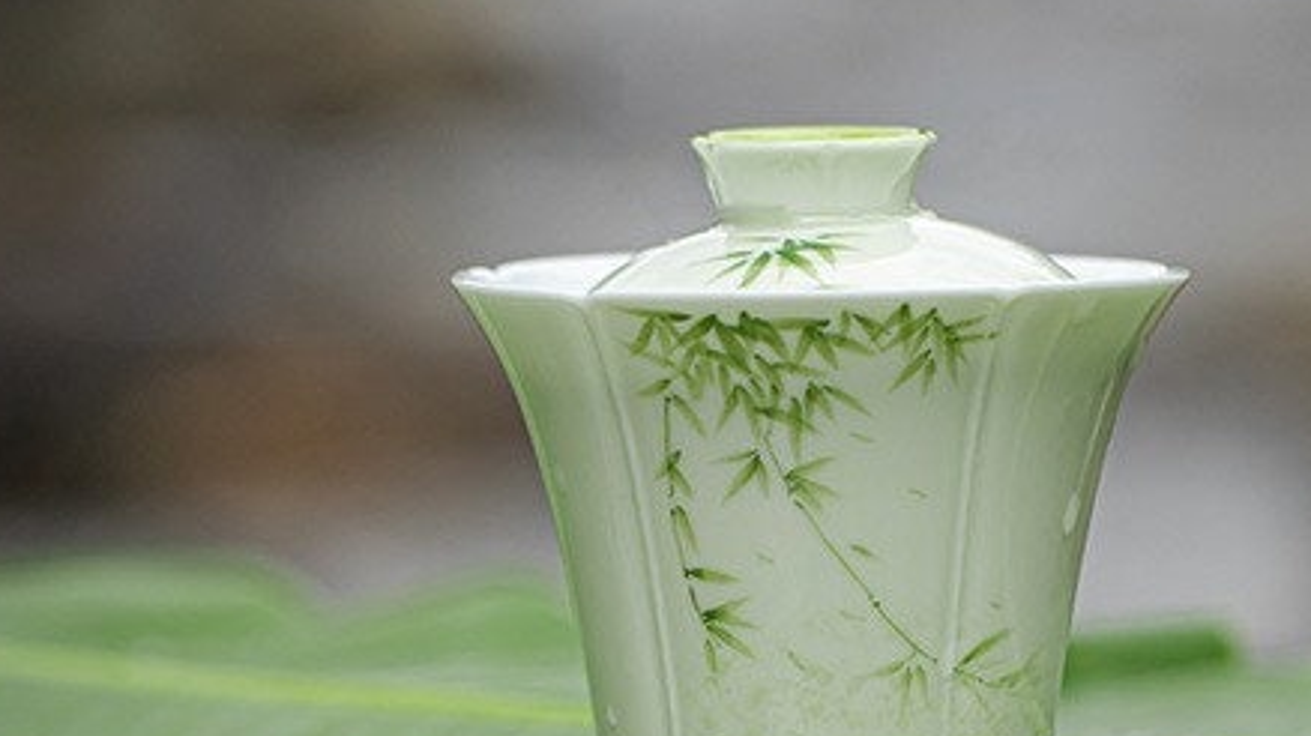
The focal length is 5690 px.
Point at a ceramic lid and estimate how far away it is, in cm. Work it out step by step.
Location: (827, 225)
Edge pixels: (597, 261), (1129, 270)
Span in the image = √((1129 - 597)² + (270 - 261)²) = 532 px
Actual span ≈ 7.0 cm
Distance from the camera = focal length × actual span / span in the image = 5690 × 7.0 / 532 = 74.9 cm
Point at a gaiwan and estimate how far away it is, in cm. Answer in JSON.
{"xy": [821, 486], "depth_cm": 74.5}
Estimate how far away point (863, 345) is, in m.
0.736
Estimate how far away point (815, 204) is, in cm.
75.5
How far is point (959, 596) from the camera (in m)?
0.750
